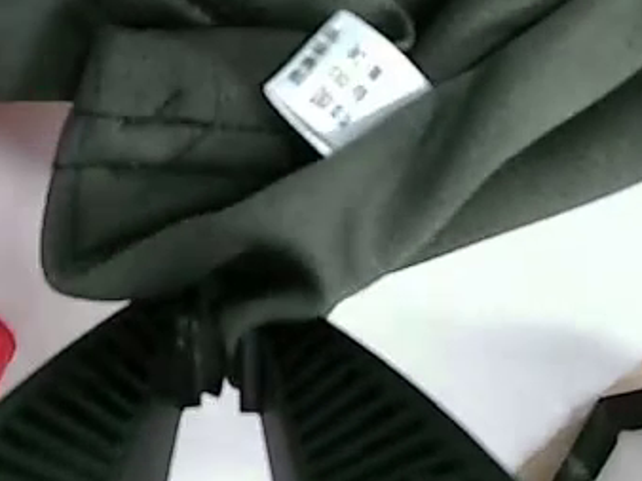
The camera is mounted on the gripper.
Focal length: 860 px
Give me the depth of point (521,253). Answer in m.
Estimated at 0.183 m.
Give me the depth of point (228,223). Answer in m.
Estimated at 0.129 m.
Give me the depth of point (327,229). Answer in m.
Estimated at 0.132 m.
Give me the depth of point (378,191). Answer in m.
Estimated at 0.136 m.
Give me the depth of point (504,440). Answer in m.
Estimated at 0.208 m.
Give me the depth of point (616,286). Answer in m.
Estimated at 0.188 m.
